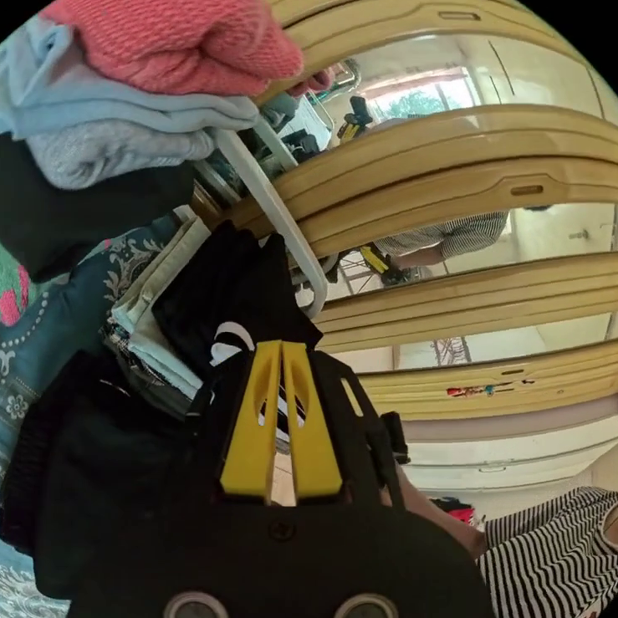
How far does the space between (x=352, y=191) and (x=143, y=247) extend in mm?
429

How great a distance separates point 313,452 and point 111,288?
18.90 inches

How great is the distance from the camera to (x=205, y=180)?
51.7 centimetres

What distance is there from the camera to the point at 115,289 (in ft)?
1.175

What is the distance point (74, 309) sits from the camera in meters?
0.286

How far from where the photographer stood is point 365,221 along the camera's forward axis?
0.454 m

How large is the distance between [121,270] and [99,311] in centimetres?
9.3

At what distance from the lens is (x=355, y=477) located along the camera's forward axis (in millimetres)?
56

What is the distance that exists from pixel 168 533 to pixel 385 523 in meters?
0.054

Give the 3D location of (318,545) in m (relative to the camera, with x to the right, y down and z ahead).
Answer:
(0.004, 0.052, 0.035)

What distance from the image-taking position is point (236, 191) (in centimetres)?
58.7

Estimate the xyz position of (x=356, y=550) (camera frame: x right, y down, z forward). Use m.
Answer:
(0.013, 0.053, 0.034)

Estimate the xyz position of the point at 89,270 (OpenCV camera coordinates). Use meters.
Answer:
(-0.399, -0.094, 0.316)

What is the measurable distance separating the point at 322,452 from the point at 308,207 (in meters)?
0.474

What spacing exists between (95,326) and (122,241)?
0.587ft

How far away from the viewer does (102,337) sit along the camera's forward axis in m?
0.321

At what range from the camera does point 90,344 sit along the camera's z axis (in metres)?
0.302

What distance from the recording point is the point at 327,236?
1.635 ft
